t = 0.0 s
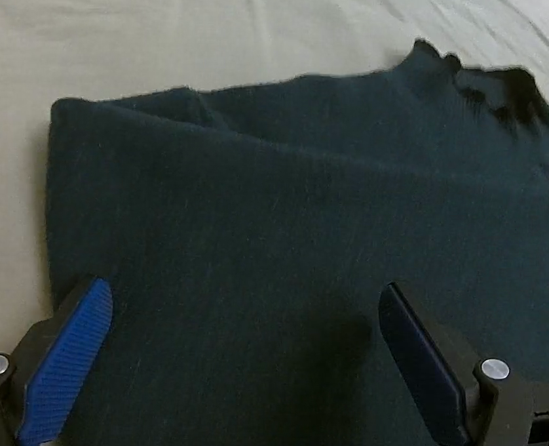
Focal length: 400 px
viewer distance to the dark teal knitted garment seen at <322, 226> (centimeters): 15.2
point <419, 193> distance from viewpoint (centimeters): 17.3
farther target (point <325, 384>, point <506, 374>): point <325, 384>
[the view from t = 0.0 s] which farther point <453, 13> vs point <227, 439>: point <453, 13>
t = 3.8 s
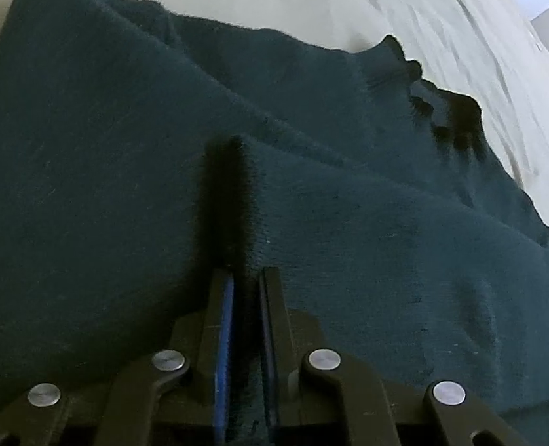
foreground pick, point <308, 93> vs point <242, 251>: point <242, 251>
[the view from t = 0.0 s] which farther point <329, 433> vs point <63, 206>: point <63, 206>
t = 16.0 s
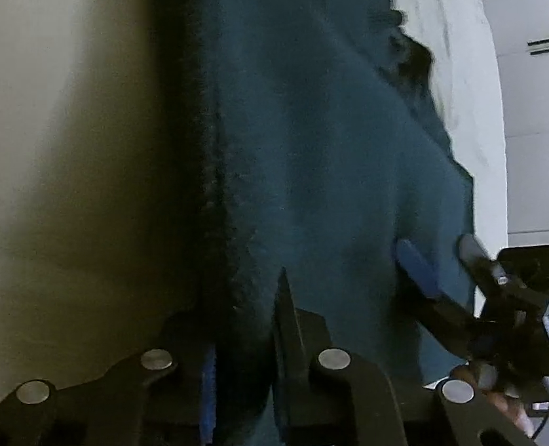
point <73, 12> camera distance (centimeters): 11.7
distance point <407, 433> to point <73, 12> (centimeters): 15.6
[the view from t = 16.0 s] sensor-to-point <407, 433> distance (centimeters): 7.0
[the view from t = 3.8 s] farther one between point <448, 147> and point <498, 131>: point <498, 131>
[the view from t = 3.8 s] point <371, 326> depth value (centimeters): 16.5
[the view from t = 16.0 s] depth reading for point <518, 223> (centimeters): 175.6
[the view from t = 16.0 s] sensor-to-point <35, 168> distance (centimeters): 11.0
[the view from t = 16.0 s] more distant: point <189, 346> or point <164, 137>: point <164, 137>
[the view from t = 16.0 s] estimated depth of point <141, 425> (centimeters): 6.2
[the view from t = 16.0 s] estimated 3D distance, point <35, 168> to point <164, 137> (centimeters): 5.4
